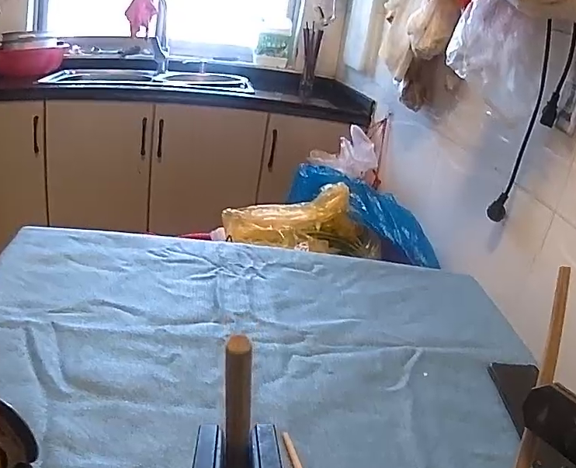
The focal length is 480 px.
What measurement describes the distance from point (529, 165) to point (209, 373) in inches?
26.09

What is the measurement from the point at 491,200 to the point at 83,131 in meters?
1.233

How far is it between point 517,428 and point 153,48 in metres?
1.830

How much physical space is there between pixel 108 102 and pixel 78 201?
369 mm

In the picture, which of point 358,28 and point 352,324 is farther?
point 358,28

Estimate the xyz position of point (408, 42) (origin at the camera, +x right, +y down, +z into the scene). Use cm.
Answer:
(29.6, -47.1, 107.0)

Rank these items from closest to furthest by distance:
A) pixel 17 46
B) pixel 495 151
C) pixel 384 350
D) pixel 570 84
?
pixel 384 350
pixel 570 84
pixel 495 151
pixel 17 46

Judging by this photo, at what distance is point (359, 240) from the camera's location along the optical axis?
1.107 meters

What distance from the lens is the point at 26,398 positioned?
1.133 ft

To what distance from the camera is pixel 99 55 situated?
1.839m

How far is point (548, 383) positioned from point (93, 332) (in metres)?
0.415

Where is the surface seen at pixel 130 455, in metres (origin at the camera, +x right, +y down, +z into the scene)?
(-0.120, 0.168, 0.322)

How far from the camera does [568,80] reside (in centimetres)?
65.3

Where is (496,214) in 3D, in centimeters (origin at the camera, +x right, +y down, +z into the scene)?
(38.2, -4.7, 81.9)

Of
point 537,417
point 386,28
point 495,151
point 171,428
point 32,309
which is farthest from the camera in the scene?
point 386,28

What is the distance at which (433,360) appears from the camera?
52.0 cm

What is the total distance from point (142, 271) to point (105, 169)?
1079mm

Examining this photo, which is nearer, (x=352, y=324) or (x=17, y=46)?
(x=352, y=324)

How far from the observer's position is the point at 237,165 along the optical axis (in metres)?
1.585

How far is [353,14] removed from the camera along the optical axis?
1.715m

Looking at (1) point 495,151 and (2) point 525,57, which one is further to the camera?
(1) point 495,151

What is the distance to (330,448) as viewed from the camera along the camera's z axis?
0.373m

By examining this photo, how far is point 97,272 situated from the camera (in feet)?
1.792
